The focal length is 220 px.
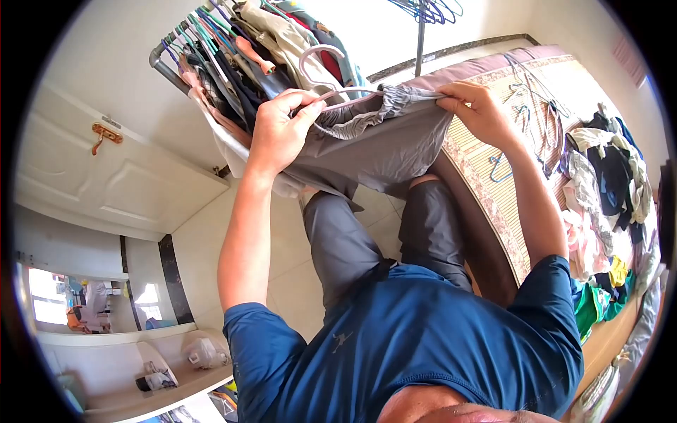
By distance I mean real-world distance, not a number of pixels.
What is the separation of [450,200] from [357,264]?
315mm

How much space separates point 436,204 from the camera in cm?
54.9

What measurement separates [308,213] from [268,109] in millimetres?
425

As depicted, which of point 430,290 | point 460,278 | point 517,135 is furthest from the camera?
point 460,278

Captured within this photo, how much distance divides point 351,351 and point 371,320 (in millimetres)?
67

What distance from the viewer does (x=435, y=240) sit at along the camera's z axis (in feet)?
1.755

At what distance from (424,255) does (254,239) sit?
0.439m

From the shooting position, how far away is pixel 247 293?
0.296m

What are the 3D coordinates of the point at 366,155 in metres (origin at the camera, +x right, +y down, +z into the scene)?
(0.043, -0.112, 0.409)

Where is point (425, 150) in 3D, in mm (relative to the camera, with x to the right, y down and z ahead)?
(165, -131, 410)

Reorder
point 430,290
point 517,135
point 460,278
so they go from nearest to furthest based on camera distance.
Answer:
point 517,135 → point 430,290 → point 460,278

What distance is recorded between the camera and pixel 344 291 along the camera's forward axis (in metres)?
0.542

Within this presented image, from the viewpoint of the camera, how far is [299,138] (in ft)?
0.841

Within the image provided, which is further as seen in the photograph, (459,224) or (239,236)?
(459,224)

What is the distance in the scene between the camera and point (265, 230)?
314mm

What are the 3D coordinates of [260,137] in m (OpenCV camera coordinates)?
(-0.103, -0.094, 0.241)

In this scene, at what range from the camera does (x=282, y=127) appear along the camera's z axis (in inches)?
9.52

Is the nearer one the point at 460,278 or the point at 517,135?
the point at 517,135

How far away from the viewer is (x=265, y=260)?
1.068ft

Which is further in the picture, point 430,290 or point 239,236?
point 430,290

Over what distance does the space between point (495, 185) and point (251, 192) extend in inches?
22.69

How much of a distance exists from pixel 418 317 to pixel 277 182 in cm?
44.5

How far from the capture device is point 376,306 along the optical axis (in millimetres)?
329
